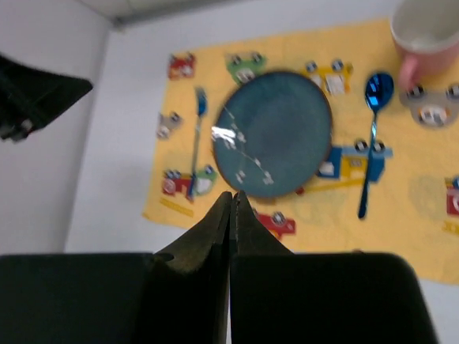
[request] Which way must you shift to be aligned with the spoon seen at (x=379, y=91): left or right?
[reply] right
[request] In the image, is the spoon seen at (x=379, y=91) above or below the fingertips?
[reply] above
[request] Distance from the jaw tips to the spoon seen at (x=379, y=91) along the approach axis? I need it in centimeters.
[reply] 27.7
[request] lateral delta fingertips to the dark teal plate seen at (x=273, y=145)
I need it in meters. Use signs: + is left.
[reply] -0.054
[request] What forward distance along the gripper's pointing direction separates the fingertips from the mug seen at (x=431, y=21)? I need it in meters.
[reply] 0.304
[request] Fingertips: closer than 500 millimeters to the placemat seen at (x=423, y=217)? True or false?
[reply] true
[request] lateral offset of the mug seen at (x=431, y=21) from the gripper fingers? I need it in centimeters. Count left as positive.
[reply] -24.6
